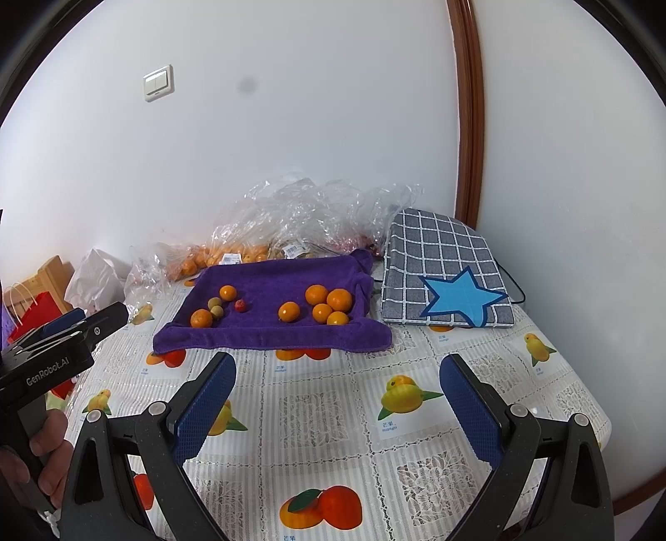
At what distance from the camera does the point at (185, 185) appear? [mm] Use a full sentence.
The point at (185, 185) appears at a camera distance of 565 mm.
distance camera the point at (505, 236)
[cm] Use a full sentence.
The z-distance from the camera to the point at (505, 236) is 54.1 cm.
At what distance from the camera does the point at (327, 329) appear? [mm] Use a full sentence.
Looking through the camera, the point at (327, 329) is about 359 mm away.
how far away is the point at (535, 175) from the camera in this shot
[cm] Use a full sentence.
Measured from the camera, the point at (535, 175) is 39.1 cm away.
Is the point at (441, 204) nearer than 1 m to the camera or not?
Yes.
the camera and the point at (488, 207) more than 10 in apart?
Yes.
